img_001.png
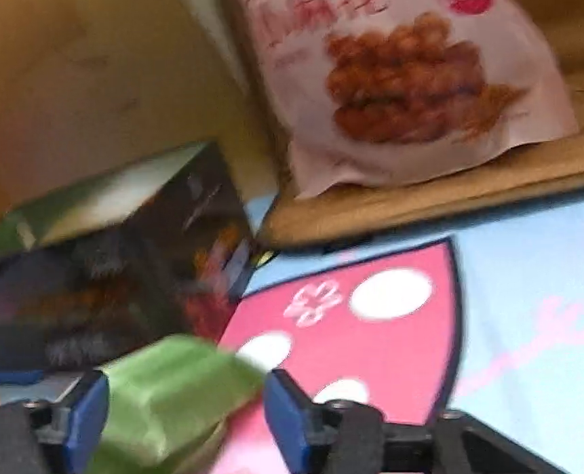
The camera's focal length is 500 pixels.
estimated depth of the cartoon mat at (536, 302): 200 mm
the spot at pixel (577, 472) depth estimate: 126 mm
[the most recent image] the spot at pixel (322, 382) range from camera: 203 mm
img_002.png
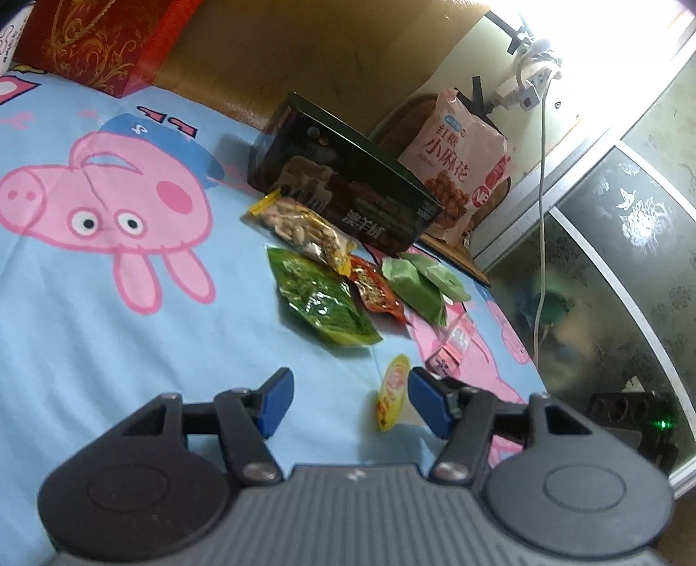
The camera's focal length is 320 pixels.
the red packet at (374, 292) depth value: 260 mm
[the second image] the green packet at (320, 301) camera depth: 210 mm
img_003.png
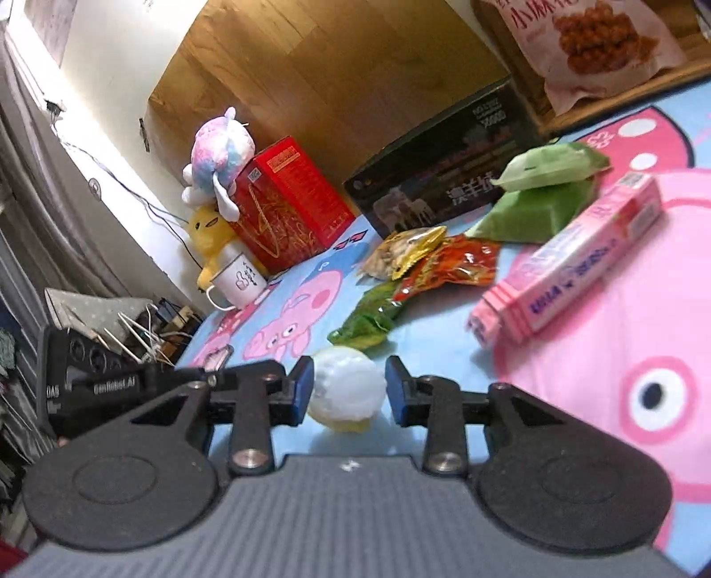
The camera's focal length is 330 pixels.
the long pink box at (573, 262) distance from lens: 121 mm
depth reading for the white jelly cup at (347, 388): 130 mm
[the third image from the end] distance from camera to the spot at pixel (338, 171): 363 mm
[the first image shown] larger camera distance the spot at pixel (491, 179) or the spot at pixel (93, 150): the spot at pixel (93, 150)
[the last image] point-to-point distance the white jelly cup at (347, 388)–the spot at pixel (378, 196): 236 mm
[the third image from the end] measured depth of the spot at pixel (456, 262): 245 mm
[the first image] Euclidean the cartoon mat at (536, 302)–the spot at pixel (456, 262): 53 mm
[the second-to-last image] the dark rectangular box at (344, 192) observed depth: 303 mm
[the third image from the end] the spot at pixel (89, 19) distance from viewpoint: 386 mm
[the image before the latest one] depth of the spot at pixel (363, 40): 359 mm
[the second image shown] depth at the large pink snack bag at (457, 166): 497 mm
